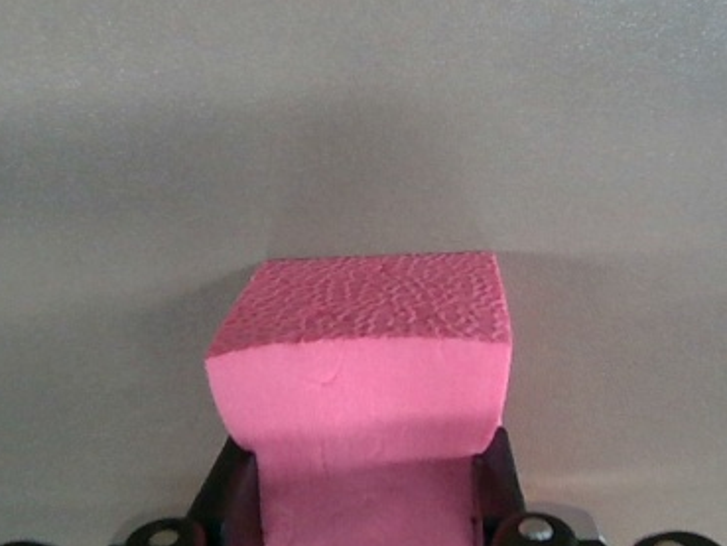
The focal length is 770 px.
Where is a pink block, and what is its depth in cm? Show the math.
Position in the image: (359, 371)
Opposite edges: (245, 447), (490, 438)
Size in the image = √((490 − 245)² + (447 − 438)²) = 245 px
Physical size ≈ 4.5 cm
Distance = focal length × physical size ÷ size in the image = 770 × 4.5 ÷ 245 = 14.1 cm
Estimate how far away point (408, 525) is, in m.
0.142
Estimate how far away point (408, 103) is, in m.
0.188
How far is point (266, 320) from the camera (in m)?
0.148
